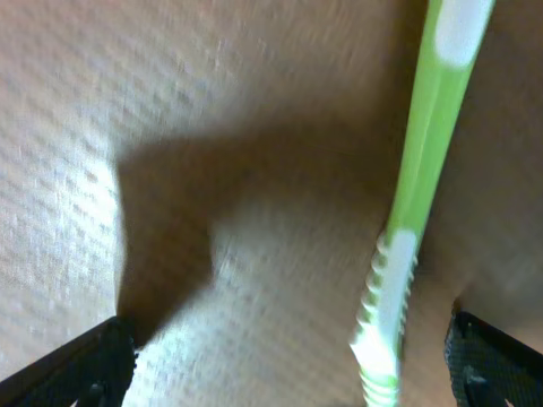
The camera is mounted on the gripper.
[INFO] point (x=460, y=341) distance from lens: 3.4 inches.
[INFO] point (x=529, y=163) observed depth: 3.0 inches.
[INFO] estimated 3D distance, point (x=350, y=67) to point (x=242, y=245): 1.8 inches.
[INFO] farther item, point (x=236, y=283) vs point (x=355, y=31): Point (x=236, y=283).
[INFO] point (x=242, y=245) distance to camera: 3.4 inches.
